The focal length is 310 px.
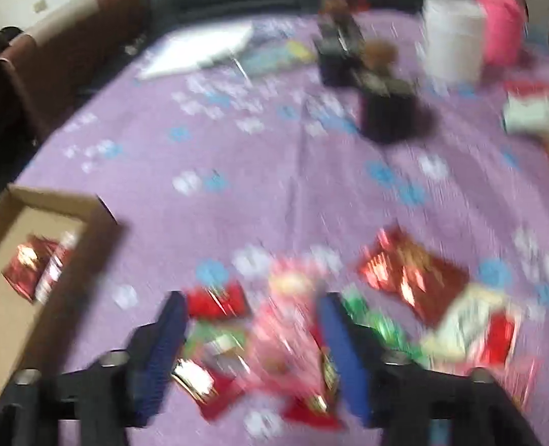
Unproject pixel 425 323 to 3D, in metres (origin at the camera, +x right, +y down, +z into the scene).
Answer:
(0.093, 0.061, 0.169)

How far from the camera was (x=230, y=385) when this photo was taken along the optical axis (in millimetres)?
167

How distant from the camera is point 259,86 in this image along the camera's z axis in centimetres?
37.8

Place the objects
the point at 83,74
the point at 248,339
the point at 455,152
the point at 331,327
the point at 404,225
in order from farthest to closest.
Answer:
the point at 83,74
the point at 455,152
the point at 404,225
the point at 248,339
the point at 331,327

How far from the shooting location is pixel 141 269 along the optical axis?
0.236 metres

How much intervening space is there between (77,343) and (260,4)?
1.424 metres

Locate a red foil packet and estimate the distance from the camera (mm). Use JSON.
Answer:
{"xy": [412, 274], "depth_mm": 178}

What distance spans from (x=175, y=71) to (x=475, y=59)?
45.2cm

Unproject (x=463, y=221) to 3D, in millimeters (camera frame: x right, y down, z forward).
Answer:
(148, 0, 212)

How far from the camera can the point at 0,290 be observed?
237 mm

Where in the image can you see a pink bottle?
(498,21)

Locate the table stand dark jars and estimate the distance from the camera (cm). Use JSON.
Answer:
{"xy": [389, 112], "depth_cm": 24.5}

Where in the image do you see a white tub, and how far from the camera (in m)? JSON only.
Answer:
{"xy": [452, 36], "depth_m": 0.268}

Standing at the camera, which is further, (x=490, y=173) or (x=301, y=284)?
(x=490, y=173)

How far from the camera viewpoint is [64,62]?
1014 mm

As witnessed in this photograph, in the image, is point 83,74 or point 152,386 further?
point 83,74

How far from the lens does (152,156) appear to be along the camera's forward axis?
322 millimetres

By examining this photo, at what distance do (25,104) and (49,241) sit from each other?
1.194m

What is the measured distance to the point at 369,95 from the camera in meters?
0.243

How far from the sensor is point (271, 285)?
198mm

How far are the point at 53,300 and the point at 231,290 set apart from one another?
14.3cm
